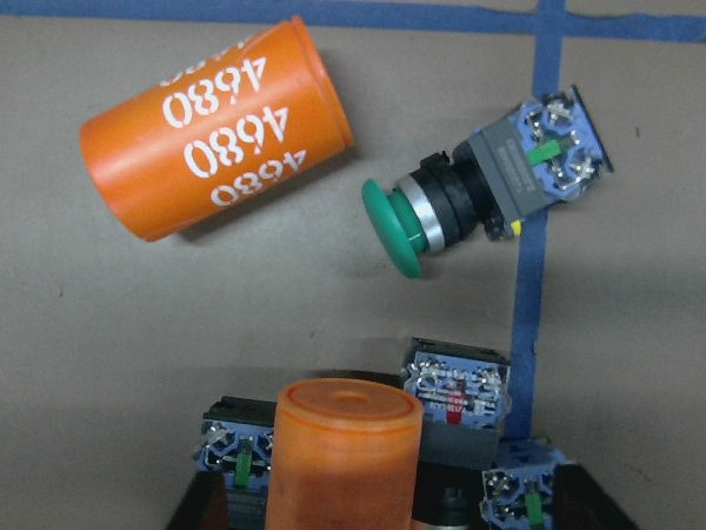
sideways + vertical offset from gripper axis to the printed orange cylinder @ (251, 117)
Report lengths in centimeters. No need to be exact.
4 left / 11 up
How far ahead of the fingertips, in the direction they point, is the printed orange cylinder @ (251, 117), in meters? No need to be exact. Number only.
0.02
